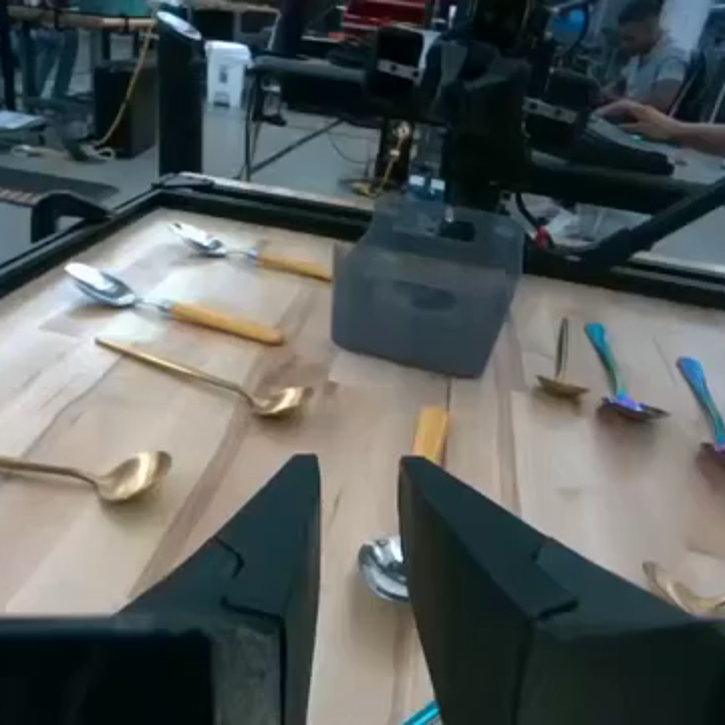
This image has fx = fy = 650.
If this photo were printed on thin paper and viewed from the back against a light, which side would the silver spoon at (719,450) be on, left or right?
left

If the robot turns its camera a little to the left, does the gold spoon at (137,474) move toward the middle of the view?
yes

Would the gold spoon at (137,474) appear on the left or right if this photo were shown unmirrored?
left

